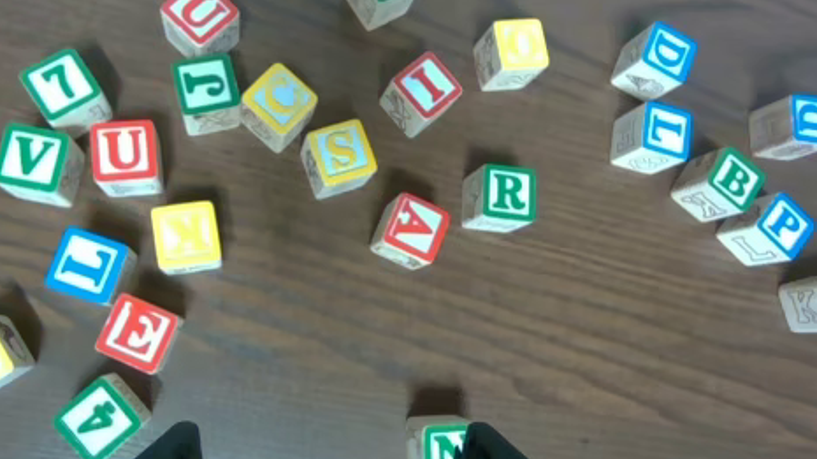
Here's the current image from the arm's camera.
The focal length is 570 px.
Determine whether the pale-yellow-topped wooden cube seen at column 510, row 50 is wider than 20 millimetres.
yes
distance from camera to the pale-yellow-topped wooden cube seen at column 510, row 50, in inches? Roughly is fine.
About 13 inches.
